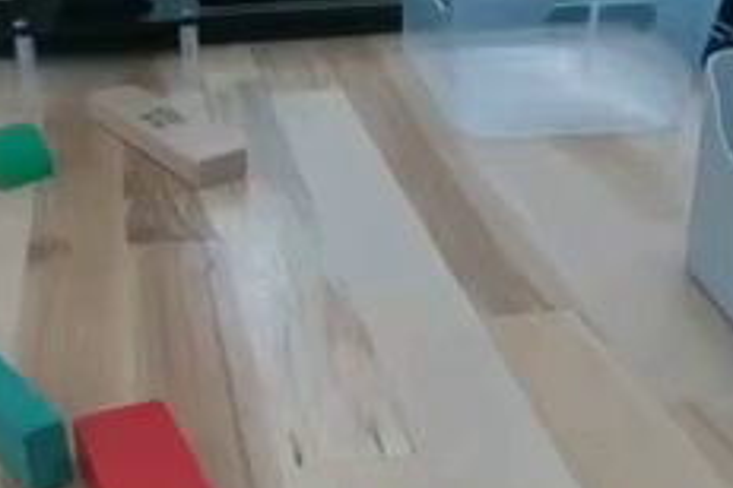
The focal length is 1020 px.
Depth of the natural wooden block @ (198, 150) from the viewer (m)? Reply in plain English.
Close to 0.511 metres.
